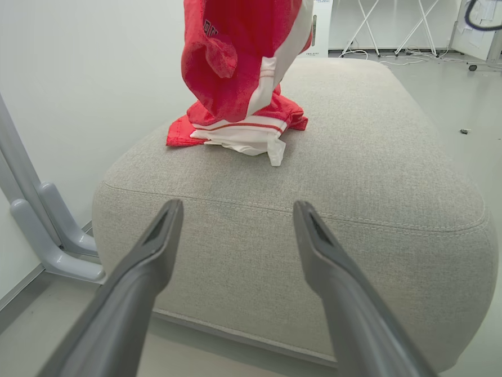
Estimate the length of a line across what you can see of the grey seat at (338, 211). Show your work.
Actual size ≈ 49.0 cm
Endpoints: (96, 192), (493, 224)
Apparent size = √((493 - 96)² + (224 - 192)²) = 398 px
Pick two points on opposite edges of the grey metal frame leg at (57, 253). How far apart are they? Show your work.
Actual size ≈ 20.4 cm
Endpoints: (10, 212), (89, 281)
Apparent size = √((89 - 10)² + (281 - 212)²) = 105 px
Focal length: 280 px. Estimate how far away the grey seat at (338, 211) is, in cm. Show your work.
Distance = focal length · actual size / apparent size = 280 · 49.0 / 398 = 34.5 cm
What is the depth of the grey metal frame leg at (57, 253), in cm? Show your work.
Distance = focal length · actual size / apparent size = 280 · 20.4 / 105 = 54.4 cm
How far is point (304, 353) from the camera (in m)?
0.37
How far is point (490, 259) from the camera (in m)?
0.27
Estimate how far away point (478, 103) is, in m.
1.61
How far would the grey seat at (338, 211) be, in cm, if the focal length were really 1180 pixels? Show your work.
Distance = focal length · actual size / apparent size = 1180 · 49.0 / 398 = 145.3 cm
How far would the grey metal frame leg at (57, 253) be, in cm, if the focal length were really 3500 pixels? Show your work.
Distance = focal length · actual size / apparent size = 3500 · 20.4 / 105 = 680.0 cm
